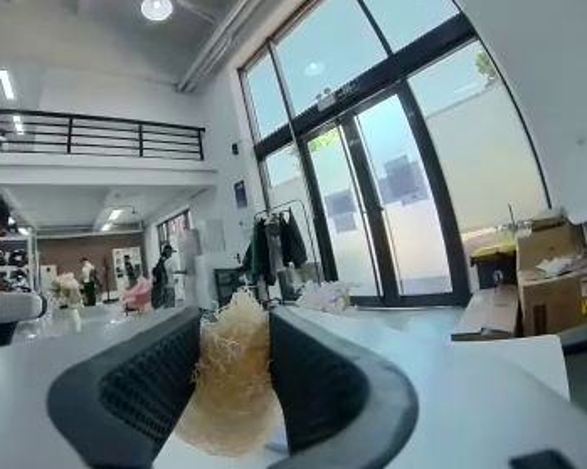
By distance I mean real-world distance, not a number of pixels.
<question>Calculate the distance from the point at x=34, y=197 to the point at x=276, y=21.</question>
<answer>525 cm</answer>
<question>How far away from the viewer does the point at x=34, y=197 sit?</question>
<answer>300 cm</answer>
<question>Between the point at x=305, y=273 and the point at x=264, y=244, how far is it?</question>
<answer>73 cm</answer>
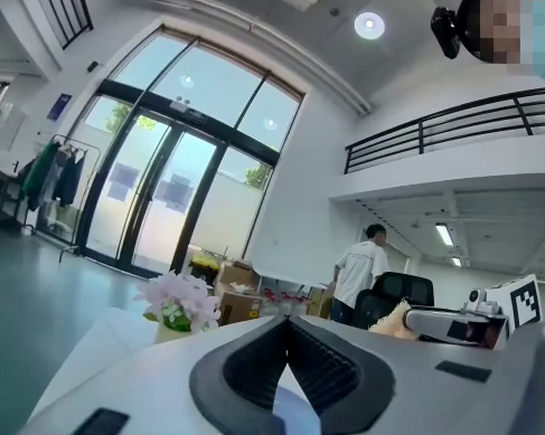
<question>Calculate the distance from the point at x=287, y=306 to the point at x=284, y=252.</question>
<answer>89 cm</answer>
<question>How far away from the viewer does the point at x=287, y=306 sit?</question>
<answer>204 cm</answer>
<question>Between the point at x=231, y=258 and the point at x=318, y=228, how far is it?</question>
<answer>159 cm</answer>
